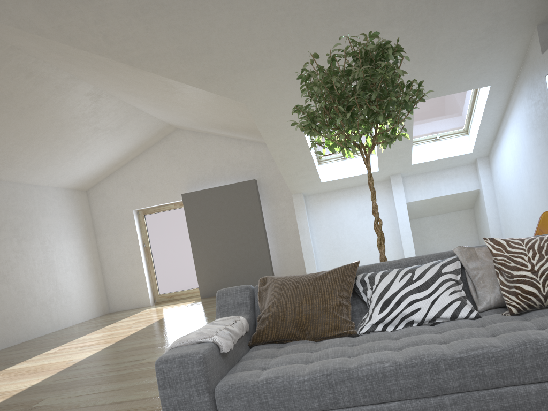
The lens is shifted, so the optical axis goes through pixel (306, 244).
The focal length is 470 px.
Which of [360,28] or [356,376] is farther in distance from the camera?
[360,28]

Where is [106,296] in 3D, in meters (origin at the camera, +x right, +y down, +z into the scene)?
(-4.48, 1.16, 10.62)

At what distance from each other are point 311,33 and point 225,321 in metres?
4.12

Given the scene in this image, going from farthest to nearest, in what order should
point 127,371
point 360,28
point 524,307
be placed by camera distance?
point 360,28
point 127,371
point 524,307

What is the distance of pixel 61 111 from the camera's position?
7.25m

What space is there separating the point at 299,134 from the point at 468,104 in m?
2.79

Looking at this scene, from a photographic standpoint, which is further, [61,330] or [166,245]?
[166,245]

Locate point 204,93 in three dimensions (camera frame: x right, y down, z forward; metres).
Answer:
(-1.34, -1.96, 6.18)

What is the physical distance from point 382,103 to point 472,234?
7.52 meters

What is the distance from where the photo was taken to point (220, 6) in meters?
4.82

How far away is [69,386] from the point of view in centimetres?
405

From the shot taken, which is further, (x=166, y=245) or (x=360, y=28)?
(x=166, y=245)

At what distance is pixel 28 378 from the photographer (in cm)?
474

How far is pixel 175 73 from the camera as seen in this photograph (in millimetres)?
5625

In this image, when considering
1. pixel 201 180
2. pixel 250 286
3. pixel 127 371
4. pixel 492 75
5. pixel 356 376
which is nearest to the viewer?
pixel 356 376

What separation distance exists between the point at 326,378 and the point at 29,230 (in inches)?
338

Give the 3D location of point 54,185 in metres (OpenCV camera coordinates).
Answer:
(-5.02, -1.17, 9.46)

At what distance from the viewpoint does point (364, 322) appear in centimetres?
218

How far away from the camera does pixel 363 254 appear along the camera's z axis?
9.01 m

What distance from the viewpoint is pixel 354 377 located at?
168cm

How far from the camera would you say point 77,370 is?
469 cm

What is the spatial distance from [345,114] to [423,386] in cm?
158

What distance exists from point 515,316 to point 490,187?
7.07 m
